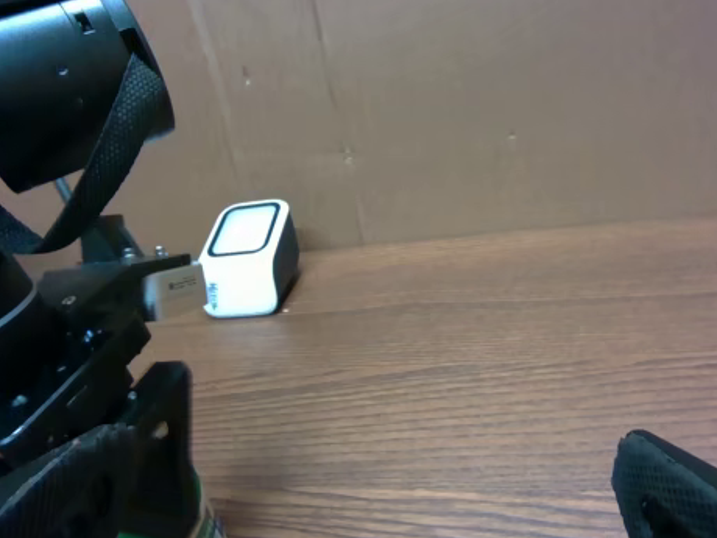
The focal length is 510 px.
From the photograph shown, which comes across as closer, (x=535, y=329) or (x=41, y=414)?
(x=41, y=414)

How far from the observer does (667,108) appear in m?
0.511

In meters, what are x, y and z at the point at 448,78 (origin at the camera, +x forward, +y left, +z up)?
(0.549, -0.099, 0.208)

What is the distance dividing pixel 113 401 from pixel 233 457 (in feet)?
0.651

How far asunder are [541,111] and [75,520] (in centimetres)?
56.2

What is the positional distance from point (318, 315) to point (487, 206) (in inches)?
9.61

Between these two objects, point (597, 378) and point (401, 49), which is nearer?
point (597, 378)

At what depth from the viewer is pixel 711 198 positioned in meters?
0.538

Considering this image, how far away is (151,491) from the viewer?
20.8 centimetres

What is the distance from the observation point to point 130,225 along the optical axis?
736mm

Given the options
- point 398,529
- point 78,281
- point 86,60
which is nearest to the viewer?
point 86,60

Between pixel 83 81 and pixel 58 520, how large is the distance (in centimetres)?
12.9

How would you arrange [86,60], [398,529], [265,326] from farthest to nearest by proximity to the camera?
[265,326]
[398,529]
[86,60]

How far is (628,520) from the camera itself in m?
0.088

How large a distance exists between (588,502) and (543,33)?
44.4cm

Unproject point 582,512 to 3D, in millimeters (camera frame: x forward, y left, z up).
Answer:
(268, -122, -132)

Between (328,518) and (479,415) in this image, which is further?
(479,415)

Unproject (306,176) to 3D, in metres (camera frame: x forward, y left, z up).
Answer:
(0.640, 0.065, 0.116)

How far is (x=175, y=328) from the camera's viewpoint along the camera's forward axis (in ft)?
1.834

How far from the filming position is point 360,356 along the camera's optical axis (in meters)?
0.440

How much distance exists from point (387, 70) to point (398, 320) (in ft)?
0.922

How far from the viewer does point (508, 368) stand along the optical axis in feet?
1.264

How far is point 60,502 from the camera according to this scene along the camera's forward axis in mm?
76
